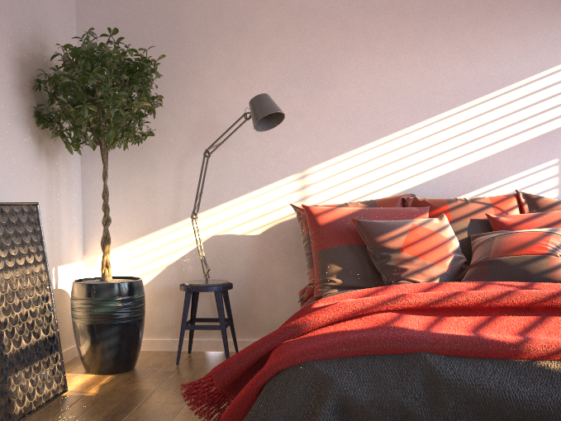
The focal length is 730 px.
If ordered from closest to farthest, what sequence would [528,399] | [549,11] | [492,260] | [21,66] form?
[528,399] < [492,260] < [21,66] < [549,11]

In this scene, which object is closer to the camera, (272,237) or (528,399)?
(528,399)

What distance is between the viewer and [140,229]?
489 centimetres

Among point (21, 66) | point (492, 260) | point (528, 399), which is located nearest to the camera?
point (528, 399)

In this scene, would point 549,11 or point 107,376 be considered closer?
point 107,376

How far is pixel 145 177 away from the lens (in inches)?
192

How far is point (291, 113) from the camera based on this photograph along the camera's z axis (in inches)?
188

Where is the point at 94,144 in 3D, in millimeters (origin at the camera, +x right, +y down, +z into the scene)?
(-1100, -393, 4309)

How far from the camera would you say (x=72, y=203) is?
15.6ft

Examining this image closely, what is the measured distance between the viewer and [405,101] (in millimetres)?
4704

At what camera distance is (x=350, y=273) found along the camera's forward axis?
156 inches

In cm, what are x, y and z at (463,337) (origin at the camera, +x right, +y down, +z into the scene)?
(63, 44, 253)

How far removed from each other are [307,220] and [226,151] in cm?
89

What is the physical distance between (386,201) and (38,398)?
2293 mm

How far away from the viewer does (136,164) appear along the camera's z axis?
16.0ft

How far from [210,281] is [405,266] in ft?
4.35

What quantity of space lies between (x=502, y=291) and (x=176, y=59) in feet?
9.56

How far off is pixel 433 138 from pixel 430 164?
17cm

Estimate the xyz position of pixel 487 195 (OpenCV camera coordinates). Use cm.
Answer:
(130, -9, 466)

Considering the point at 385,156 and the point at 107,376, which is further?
the point at 385,156

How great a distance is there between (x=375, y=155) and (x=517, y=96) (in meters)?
0.94

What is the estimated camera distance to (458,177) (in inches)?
184

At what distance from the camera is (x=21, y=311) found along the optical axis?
3.49 meters
